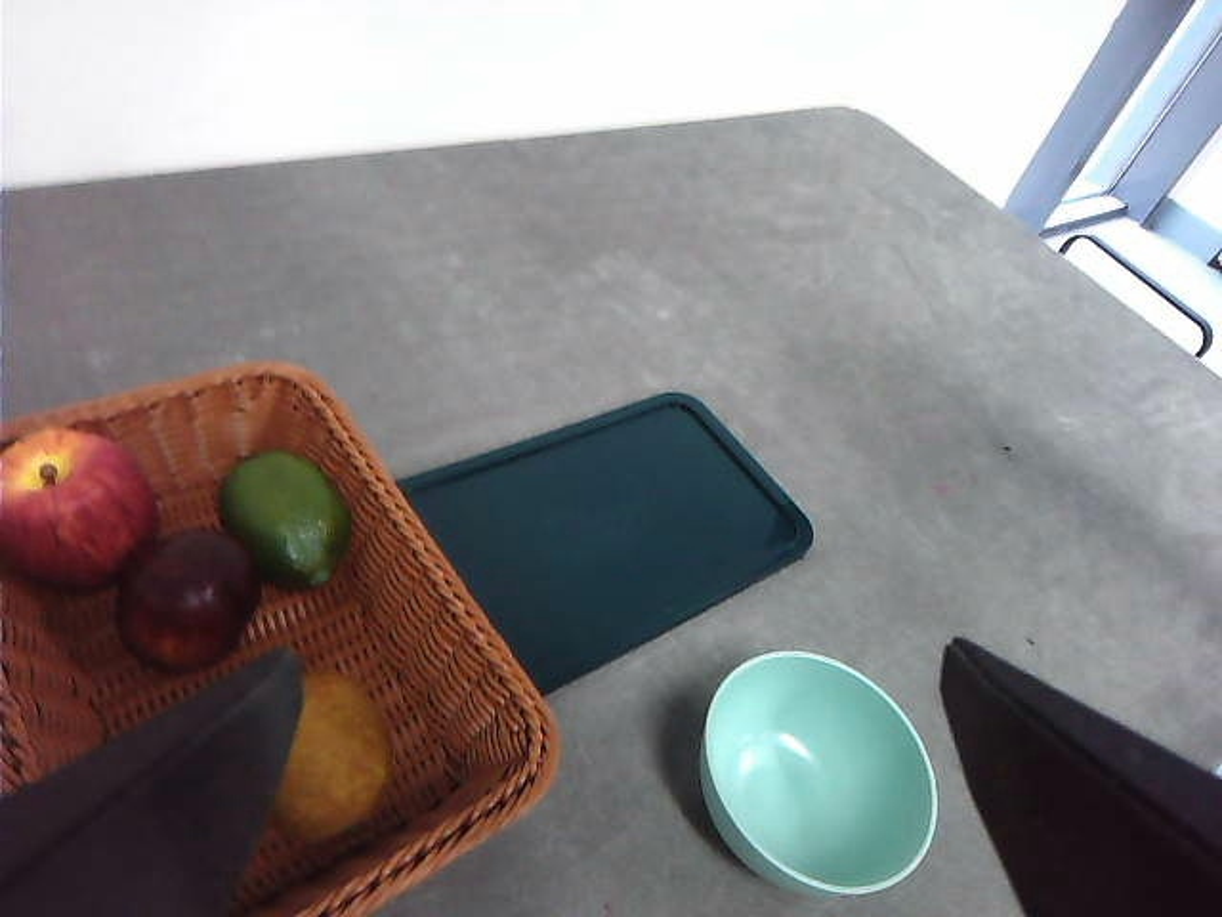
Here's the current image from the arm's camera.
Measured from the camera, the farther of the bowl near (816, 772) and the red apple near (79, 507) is the bowl.
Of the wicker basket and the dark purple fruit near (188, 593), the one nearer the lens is the dark purple fruit.
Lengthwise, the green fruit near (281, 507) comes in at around 74 mm.
